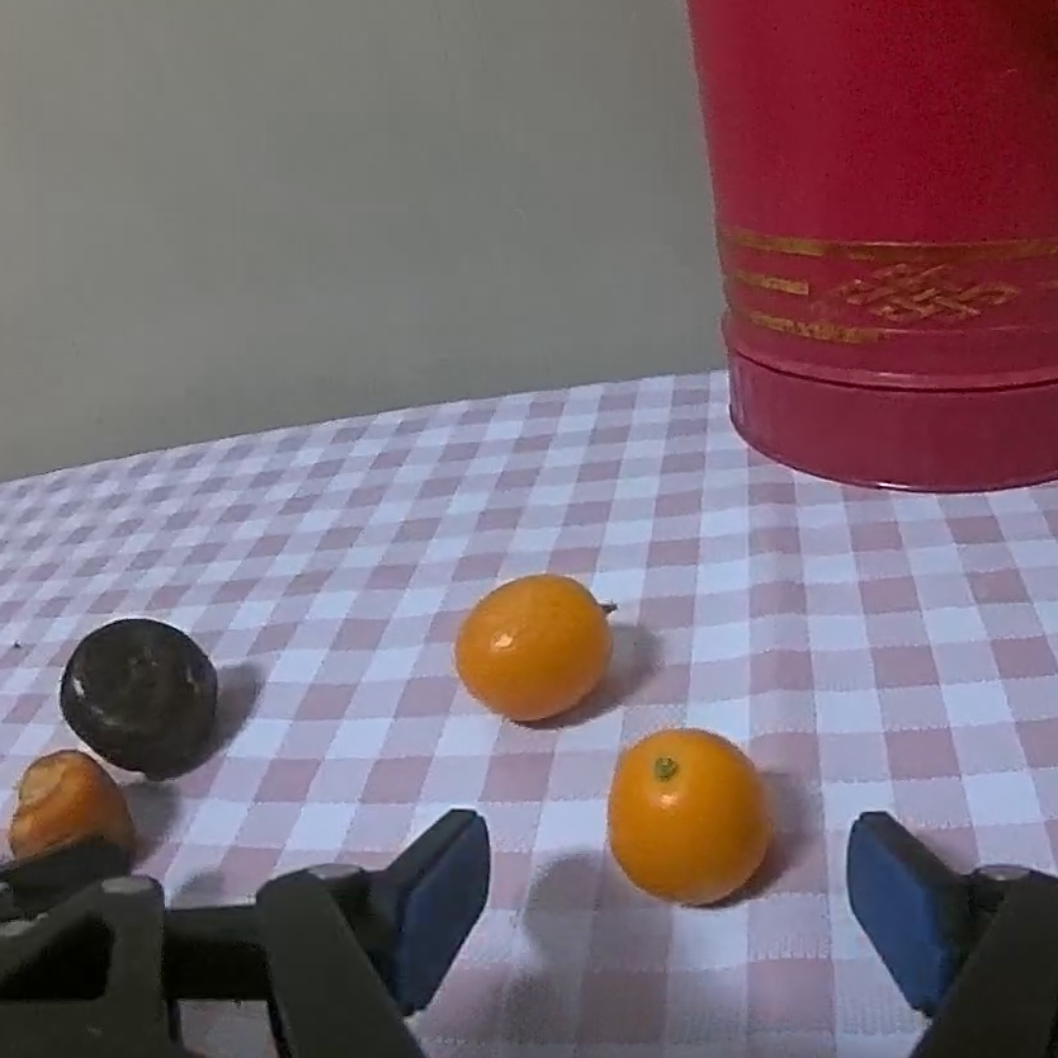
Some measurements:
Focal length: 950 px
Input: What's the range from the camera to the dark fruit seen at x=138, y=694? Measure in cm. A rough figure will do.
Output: 21
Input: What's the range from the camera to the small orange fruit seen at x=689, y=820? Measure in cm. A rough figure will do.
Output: 15
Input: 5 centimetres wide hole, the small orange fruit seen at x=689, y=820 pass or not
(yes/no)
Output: Yes.
